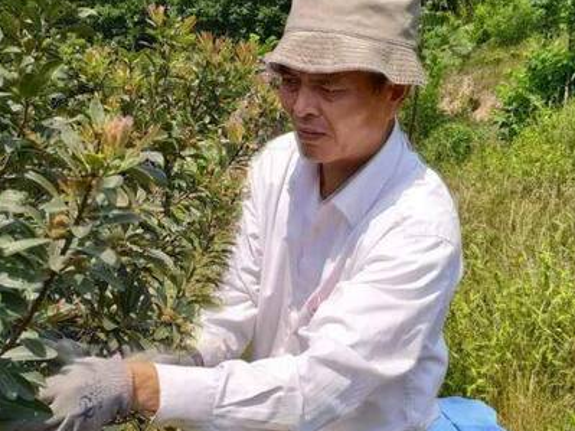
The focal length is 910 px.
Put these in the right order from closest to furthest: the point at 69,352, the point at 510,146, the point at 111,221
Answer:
the point at 111,221
the point at 69,352
the point at 510,146

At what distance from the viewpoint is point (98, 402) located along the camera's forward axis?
1260 mm

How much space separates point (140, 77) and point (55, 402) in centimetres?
174

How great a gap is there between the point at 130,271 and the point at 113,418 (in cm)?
30

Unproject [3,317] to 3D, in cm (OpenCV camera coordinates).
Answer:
(-34, 12, 107)

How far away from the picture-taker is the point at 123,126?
3.40 ft

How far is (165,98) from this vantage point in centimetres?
295

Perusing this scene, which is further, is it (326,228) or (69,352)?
(326,228)

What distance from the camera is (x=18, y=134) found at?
59.4 inches

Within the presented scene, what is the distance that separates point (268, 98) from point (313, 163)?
1713mm

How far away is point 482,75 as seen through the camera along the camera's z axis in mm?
9948

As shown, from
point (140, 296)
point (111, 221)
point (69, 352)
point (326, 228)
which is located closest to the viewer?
point (111, 221)

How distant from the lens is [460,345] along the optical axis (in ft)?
12.5

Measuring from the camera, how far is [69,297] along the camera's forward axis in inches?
56.4

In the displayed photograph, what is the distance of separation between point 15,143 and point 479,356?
2781 mm

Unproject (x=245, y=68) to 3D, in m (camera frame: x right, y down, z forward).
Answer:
(-0.15, -0.54, 3.36)

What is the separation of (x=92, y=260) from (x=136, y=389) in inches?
13.0

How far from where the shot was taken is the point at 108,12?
48.1 feet

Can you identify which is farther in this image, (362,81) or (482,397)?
(482,397)

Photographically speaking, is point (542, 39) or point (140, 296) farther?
point (542, 39)

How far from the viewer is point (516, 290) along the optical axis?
12.9 feet

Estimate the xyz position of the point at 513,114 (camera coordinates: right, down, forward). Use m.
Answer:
(1.87, -0.83, 7.67)

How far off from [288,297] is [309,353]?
0.41 m
